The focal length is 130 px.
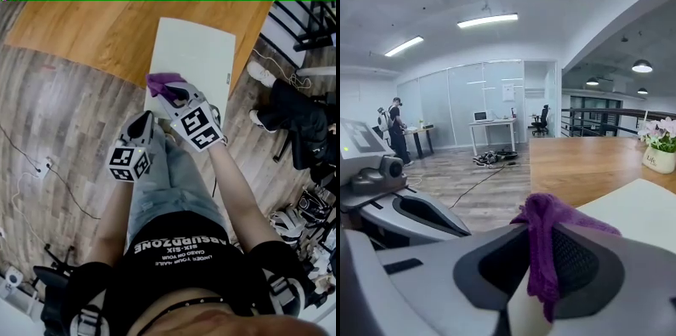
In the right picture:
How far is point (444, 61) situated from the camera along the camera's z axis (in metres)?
2.996

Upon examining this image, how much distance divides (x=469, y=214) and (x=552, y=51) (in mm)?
3936

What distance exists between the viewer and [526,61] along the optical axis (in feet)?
8.977

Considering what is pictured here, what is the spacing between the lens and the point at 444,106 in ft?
11.620

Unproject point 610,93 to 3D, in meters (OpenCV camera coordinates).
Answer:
(4.136, -3.215, 3.827)

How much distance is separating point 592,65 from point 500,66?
3.328 metres

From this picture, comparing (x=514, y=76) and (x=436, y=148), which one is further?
(x=436, y=148)

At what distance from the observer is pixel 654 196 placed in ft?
0.399

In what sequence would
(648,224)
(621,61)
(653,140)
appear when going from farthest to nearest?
(621,61) → (653,140) → (648,224)

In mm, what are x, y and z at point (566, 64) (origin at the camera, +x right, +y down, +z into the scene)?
(1269, -2541, 2354)

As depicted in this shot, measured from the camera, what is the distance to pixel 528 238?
0.316 feet

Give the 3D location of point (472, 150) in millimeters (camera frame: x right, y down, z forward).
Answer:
(-955, -443, 3476)

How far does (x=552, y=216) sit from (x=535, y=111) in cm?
509.8

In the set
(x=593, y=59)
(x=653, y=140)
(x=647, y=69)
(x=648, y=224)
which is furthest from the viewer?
(x=593, y=59)

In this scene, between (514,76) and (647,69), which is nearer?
(647,69)

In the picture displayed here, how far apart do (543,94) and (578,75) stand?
1.716 meters

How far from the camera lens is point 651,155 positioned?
10.38 inches

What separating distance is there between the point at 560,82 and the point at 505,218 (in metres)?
3.532

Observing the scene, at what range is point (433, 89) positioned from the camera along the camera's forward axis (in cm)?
337.9

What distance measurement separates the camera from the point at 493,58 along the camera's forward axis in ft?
9.269

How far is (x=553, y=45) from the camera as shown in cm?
238.5

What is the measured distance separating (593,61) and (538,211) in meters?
5.302
